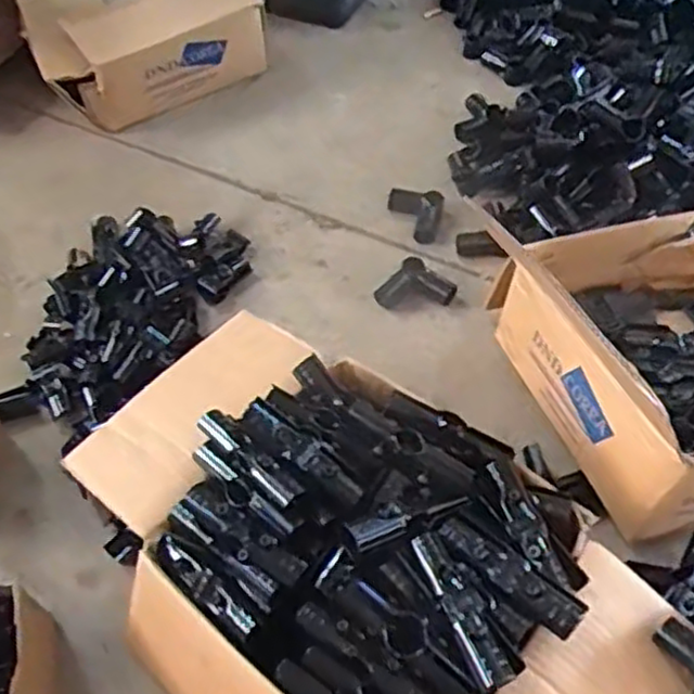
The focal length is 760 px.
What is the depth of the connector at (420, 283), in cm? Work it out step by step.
Edge pixels: (374, 292), (457, 292)
Real span ≈ 11.3 cm
Span in the image = 457 - 374 = 83 px
Depth = focal length × real span / span in the image = 760 × 11.3 / 83 = 103.5 cm
